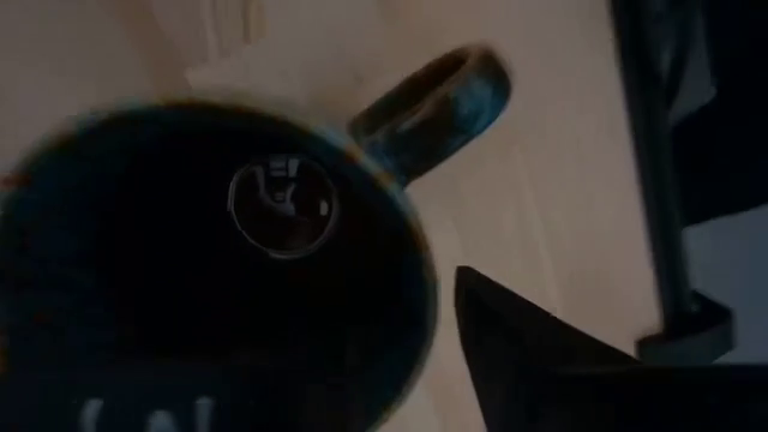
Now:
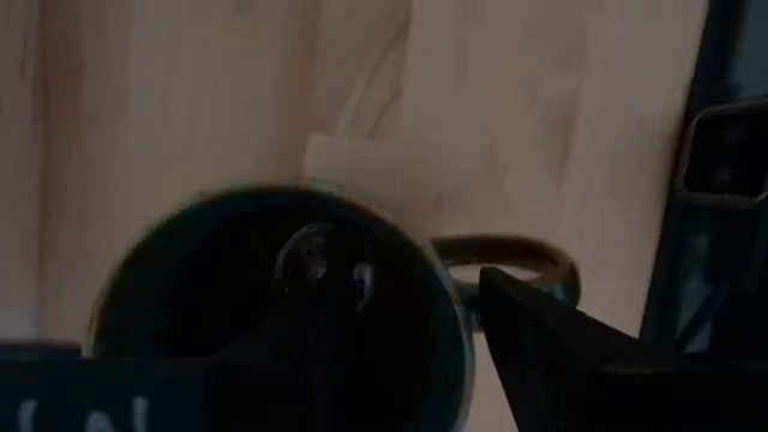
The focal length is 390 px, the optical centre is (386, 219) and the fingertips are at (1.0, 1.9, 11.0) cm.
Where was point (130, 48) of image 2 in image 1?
out of view
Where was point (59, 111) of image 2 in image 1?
out of view
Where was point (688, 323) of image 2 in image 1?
[671, 62]
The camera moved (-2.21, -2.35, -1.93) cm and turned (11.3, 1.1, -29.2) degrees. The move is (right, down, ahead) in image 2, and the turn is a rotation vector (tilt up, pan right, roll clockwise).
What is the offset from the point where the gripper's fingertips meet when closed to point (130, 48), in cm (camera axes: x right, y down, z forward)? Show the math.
Same point in image 1: out of view, so can't triangulate
Estimated depth ≈ 19.6 cm
Right of the camera ≈ -13.1 cm
Down from the camera ≈ -8.7 cm
Offset = (right, down, depth) - fingertips = (-13.1, -8.7, 19.6) - (1.0, 1.9, 11.0) = (-14.1, -10.6, 8.6) cm
Is that point where the fingertips would close? no
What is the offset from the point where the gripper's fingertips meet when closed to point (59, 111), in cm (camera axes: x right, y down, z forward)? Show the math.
Same point in image 1: out of view, so can't triangulate
Estimated depth ≈ 20.0 cm
Right of the camera ≈ -17.0 cm
Down from the camera ≈ -5.7 cm
Offset = (right, down, depth) - fingertips = (-17.0, -5.7, 20.0) - (1.0, 1.9, 11.0) = (-18.0, -7.6, 9.0) cm
Is that point where the fingertips would close? no
